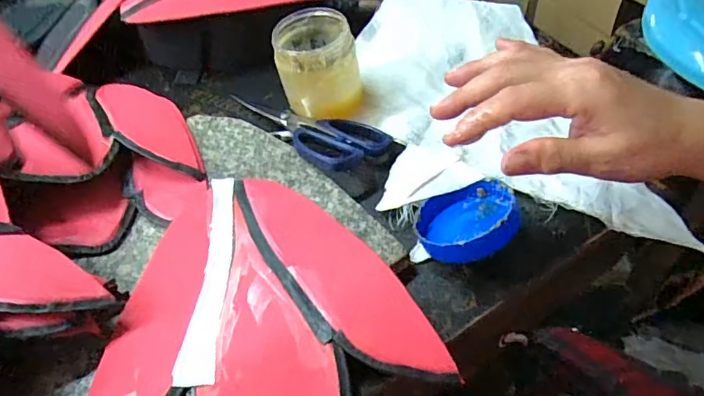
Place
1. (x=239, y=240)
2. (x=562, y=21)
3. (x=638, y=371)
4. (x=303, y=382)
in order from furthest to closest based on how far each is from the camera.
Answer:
(x=562, y=21)
(x=638, y=371)
(x=239, y=240)
(x=303, y=382)

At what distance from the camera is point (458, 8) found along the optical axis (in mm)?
565

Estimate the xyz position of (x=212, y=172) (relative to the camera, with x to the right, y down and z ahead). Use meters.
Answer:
(-0.122, -0.022, 0.446)

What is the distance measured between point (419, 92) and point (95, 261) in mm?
332

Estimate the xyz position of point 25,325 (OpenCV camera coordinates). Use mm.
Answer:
(-202, 79, 318)

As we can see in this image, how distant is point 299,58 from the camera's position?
0.444 metres

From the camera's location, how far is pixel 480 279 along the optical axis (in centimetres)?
37.0

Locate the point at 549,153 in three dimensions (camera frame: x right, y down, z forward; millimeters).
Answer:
(106, -24, 272)

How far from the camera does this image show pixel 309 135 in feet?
1.507

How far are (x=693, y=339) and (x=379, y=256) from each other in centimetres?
85.9

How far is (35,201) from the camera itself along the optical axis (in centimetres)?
40.7

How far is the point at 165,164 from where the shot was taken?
43.3 centimetres

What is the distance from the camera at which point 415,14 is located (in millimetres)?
574

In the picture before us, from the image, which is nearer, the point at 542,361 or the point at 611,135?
the point at 611,135

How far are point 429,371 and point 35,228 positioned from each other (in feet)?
1.035

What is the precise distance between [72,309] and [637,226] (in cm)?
40.1

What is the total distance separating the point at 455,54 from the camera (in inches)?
21.19

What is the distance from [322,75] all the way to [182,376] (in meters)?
0.271

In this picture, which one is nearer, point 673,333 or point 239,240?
point 239,240

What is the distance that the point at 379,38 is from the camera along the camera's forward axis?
1.883 ft

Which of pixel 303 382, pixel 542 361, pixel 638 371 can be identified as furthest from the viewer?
pixel 542 361

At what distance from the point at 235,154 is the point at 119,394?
0.218 metres

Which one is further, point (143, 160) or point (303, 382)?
point (143, 160)
